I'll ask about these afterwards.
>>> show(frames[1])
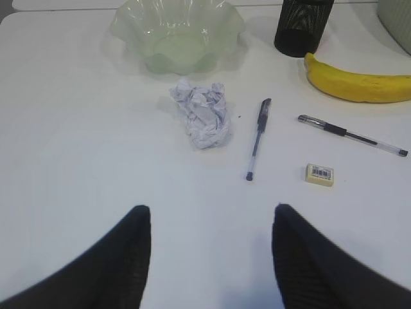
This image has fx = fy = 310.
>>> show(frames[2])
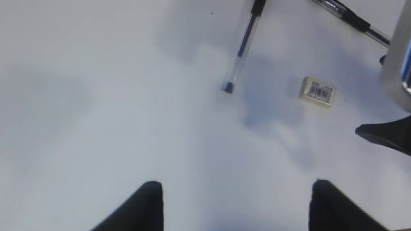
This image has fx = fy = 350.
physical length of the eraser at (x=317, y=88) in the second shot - 3.5 cm
